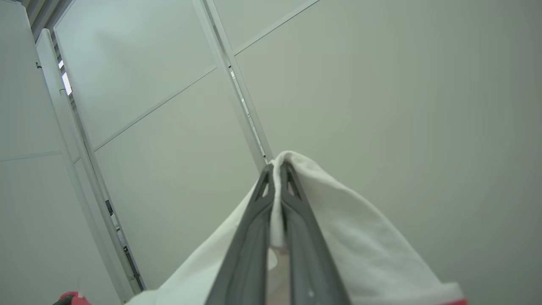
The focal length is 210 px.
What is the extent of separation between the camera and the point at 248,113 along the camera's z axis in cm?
77.2

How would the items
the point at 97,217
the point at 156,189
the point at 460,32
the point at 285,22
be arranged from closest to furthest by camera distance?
the point at 460,32 → the point at 285,22 → the point at 156,189 → the point at 97,217

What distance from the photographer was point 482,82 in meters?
0.530

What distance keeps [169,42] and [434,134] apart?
3.290ft

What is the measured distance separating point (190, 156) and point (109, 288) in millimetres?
836

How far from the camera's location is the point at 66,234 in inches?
39.21

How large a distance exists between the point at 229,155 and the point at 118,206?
731 mm

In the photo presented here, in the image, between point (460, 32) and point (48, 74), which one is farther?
point (48, 74)

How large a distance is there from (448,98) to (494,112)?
4.63 inches

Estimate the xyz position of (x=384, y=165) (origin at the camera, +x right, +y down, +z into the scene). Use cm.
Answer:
(35.3, 3.9, 64.1)

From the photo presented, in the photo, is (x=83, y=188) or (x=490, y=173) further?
(x=83, y=188)

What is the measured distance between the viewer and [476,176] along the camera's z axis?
0.559 m

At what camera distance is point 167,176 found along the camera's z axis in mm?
927

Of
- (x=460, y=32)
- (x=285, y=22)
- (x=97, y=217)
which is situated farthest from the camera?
(x=97, y=217)

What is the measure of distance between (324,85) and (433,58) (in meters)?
0.303

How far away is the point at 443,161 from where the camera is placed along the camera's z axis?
58.5cm

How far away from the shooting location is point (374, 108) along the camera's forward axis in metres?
0.632

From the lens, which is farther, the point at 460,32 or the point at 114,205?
the point at 114,205

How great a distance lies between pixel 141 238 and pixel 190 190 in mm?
439

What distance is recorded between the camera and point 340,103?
2.174 ft

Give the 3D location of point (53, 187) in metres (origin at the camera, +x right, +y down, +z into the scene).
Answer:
(-1.116, 0.178, 1.025)

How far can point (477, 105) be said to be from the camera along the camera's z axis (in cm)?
54.1

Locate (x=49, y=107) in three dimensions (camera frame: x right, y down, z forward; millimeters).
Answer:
(-1227, -253, 1102)
